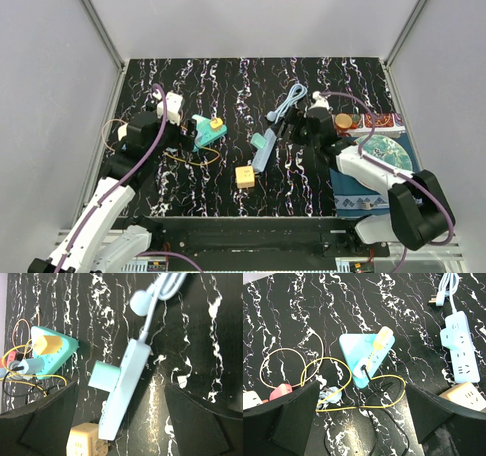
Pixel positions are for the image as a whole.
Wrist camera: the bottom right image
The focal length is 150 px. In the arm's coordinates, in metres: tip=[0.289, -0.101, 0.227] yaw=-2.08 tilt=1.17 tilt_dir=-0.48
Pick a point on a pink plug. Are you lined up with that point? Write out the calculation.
Pink plug: at (280, 390)
Spot straight below the gripper: (370, 401)
Gap right in the picture ≈ -0.209 m
Gap up in the picture ≈ 0.020 m
Picture right, in the arm's axes = (cos(yaw), sin(yaw)) = (cos(-2.08), sin(-2.08)) = (-0.487, -0.873)
Picture up, in the arm's axes = (-sin(yaw), cos(yaw)) = (0.873, -0.487)
Move = gap right × picture right + gap up × picture up = -0.209 × (-0.487, -0.873) + 0.020 × (0.873, -0.487) = (0.119, 0.173) m
New position = tip + move = (0.289, -0.101) + (0.119, 0.173) = (0.408, 0.072) m
Length of the move = √(0.119² + 0.173²) = 0.210 m
Lined up (within 0.02 m)? 0.210 ≥ 0.02, so no
